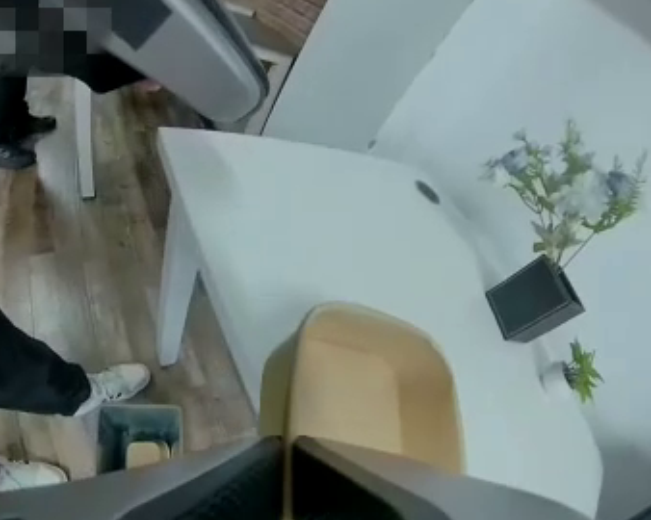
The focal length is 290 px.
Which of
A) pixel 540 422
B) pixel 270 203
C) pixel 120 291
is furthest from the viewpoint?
pixel 120 291

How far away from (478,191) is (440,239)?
0.276 metres

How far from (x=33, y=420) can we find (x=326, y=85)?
1.248m

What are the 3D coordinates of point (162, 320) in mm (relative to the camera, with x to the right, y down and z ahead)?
(-378, 137, 604)

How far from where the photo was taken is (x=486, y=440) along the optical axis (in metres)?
0.280

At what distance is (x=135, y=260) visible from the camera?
0.974m

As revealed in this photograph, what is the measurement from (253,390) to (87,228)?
117.6cm

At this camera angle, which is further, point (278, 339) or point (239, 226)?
point (239, 226)

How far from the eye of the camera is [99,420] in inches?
17.57

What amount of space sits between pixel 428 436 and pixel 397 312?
0.177m

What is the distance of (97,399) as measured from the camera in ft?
1.874

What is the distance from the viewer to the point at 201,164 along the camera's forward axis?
30.5cm

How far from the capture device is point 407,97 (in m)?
0.594

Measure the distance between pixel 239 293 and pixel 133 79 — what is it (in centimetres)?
16.7

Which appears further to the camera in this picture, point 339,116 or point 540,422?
point 339,116

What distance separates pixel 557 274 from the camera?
391mm

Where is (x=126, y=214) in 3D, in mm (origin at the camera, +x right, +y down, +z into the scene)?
(-835, -211, 1067)

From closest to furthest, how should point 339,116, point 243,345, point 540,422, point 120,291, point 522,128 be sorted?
1. point 243,345
2. point 540,422
3. point 522,128
4. point 339,116
5. point 120,291

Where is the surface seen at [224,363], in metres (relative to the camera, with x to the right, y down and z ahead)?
(-0.349, 0.357, 0.931)

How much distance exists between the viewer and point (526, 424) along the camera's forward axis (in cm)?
33.8

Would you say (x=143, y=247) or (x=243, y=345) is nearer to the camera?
(x=243, y=345)

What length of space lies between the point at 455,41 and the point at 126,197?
1304 mm

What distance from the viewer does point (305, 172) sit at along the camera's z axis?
40.5 centimetres
